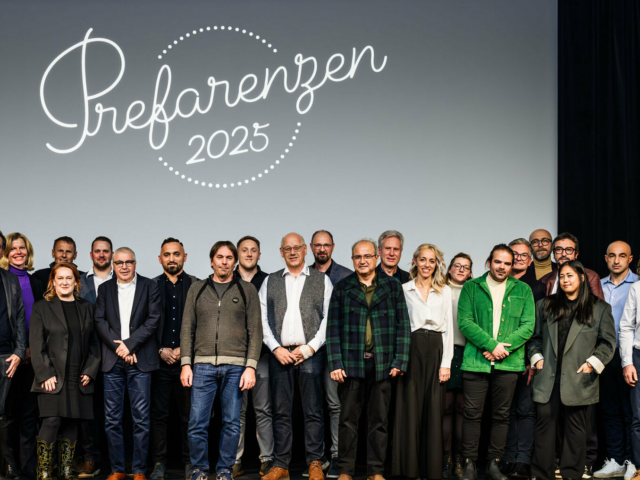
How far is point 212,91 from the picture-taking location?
6262 millimetres

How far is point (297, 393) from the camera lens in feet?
18.5

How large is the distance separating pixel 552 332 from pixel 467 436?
2.63 feet

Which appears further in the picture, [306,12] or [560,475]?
[306,12]

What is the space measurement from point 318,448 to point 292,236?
4.25 ft

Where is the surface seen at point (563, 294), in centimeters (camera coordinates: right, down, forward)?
(146, 33, 492)

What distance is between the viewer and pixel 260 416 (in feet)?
16.1

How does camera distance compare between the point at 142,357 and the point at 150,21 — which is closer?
the point at 142,357

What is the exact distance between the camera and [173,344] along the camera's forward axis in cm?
503

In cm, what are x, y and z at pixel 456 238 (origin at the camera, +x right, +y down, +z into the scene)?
(106, -1, 637)

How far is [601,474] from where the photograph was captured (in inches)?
199

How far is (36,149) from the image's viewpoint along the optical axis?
6.09 meters

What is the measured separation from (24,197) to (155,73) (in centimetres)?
140

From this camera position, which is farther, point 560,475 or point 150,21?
point 150,21

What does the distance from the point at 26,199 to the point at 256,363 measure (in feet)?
8.17

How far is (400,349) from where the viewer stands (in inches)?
186

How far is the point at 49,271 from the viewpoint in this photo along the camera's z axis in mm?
5045

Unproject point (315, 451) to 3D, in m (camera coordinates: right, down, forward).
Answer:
(-0.03, 1.28, 4.84)

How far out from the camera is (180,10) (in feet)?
20.6

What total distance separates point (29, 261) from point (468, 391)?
2857 mm

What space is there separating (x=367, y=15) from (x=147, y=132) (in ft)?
6.49
